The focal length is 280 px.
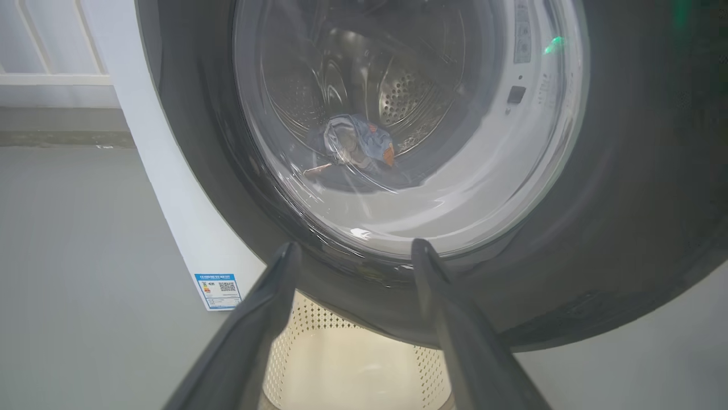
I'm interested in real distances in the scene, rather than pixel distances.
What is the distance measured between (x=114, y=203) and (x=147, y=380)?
533 mm

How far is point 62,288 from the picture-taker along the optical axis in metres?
0.55

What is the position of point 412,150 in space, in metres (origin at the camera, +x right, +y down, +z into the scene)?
(0.072, -0.073, 0.429)

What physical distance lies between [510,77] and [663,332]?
2.309ft

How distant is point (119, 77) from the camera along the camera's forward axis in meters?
0.29

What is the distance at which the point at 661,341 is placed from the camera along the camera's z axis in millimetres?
565

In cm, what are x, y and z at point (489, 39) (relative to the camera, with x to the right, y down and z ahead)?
(14.9, -19.2, 33.1)

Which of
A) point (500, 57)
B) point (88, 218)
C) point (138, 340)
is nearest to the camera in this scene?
point (500, 57)

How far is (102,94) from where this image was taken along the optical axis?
89.5cm

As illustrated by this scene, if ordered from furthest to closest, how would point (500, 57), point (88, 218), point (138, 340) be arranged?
point (88, 218) > point (138, 340) > point (500, 57)

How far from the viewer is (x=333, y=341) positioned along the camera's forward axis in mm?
536

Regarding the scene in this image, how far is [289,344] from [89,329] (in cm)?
38.8

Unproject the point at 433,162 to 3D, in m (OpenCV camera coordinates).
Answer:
(0.101, -0.053, 0.416)

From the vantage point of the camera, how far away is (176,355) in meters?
0.48

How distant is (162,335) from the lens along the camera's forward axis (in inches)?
19.78

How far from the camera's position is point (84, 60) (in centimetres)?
82.4

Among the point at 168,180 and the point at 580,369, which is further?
the point at 580,369

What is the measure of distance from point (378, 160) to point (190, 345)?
0.48 metres

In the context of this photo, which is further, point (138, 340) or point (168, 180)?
point (138, 340)

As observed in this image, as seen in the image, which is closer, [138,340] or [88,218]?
[138,340]

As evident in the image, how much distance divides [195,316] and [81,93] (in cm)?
93.2

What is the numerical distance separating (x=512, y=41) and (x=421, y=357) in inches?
20.34

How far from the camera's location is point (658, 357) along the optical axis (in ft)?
1.76
